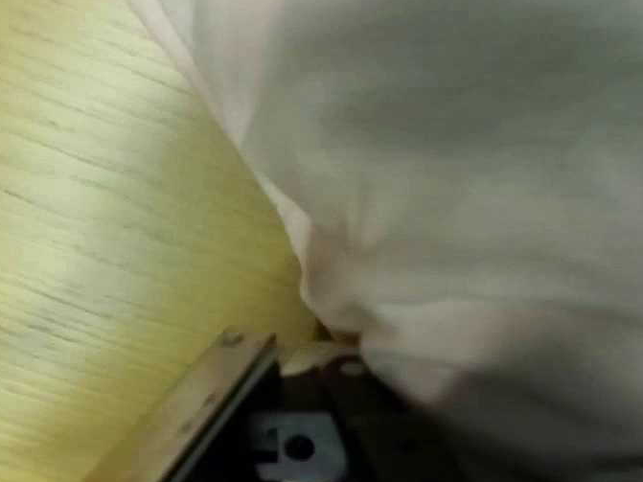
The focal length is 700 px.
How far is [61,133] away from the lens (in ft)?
0.667

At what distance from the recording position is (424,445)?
96mm

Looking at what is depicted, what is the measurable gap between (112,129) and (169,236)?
0.113ft

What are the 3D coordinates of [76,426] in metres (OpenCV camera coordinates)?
(-0.080, 0.061, 0.229)

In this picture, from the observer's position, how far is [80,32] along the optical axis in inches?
7.71

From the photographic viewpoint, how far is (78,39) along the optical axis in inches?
7.73

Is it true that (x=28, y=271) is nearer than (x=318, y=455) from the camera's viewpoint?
No

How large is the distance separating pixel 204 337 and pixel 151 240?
35mm

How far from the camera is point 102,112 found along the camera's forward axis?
0.662 feet

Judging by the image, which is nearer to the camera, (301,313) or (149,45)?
(149,45)

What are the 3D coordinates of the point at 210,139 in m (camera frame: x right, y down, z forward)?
(-0.032, -0.029, 0.204)

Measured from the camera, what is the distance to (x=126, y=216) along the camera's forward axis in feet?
0.689

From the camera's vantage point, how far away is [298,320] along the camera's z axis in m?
0.219

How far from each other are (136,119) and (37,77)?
0.029 meters

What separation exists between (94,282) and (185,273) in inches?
1.10

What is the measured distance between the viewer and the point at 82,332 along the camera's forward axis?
0.721 ft
